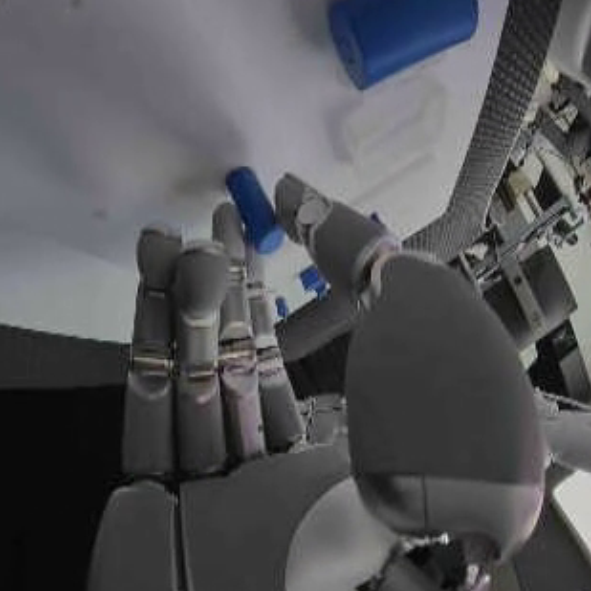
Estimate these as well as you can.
- camera depth of the small blue peg located at column 249, row 205 (inches): 5
- the blue cylinder located at column 404, row 21 depth (inches): 3
- the spot at column 482, row 270 depth beyond the spot at column 285, row 150 (inches): 34
- the spot at column 230, row 102 z-depth (inches): 4
- the spot at column 366, row 77 camera distance (inches): 3
